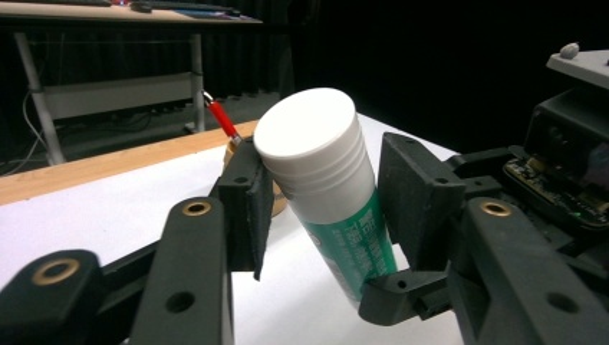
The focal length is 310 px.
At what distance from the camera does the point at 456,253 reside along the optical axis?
77mm

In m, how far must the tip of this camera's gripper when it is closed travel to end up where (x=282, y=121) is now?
0.02

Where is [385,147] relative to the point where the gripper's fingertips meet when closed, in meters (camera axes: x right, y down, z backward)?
(0.023, -0.004, 0.002)

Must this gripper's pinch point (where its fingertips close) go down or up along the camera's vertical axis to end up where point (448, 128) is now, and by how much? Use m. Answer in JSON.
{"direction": "up", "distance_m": 0.135}

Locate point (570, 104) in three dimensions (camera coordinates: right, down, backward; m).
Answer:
(0.112, -0.029, -0.130)

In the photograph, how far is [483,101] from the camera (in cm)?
89.1

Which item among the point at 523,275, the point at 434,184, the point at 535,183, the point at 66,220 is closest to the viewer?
the point at 523,275

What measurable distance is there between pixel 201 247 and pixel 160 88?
6.145 feet

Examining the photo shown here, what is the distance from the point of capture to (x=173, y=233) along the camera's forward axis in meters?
0.07

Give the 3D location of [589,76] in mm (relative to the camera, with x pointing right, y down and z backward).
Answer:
(110, -37, -120)

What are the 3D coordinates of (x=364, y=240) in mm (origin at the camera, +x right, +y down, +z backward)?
(22, 25, -115)

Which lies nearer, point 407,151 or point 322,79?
point 407,151

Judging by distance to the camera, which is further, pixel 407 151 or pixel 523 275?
pixel 407 151

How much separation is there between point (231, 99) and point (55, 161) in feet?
4.42

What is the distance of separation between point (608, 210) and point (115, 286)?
180 millimetres

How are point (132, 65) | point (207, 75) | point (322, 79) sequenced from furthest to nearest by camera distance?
point (207, 75) → point (132, 65) → point (322, 79)

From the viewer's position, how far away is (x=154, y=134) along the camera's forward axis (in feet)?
6.21

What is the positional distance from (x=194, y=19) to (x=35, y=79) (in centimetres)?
72.4

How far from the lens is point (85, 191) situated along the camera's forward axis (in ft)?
1.19

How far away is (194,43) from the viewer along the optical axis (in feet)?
5.44

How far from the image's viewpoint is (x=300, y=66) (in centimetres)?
149.5

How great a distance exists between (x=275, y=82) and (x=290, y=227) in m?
2.55

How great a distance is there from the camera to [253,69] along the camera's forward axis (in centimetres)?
253.1

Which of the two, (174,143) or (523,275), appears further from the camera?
(174,143)

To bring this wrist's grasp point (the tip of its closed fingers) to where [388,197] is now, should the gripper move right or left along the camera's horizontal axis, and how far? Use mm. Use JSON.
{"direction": "right", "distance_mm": 24}

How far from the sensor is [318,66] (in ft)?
4.62

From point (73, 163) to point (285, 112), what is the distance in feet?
1.55
